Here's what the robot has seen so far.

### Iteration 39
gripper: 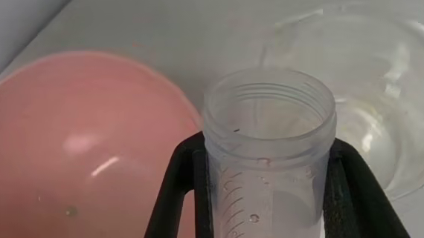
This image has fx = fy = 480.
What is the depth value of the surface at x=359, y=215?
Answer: 97 millimeters
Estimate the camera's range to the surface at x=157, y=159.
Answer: 293 millimeters
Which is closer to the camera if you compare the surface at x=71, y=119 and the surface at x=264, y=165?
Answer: the surface at x=264, y=165

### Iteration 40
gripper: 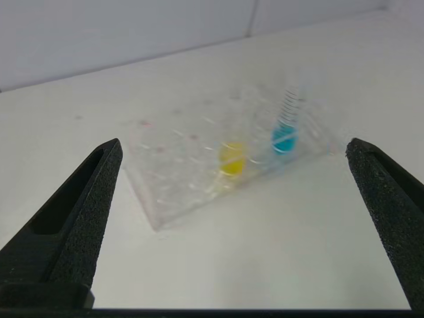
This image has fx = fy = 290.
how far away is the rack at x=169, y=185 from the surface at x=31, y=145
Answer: 169 millimeters
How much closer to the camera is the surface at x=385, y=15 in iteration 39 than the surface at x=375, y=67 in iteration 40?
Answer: 225 millimeters
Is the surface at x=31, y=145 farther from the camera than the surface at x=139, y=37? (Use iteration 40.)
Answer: no
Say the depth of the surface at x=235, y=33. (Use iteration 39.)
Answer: 320 millimeters
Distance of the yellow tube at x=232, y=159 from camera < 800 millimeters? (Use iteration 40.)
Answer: yes
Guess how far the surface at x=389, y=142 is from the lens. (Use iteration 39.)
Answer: 281 millimeters
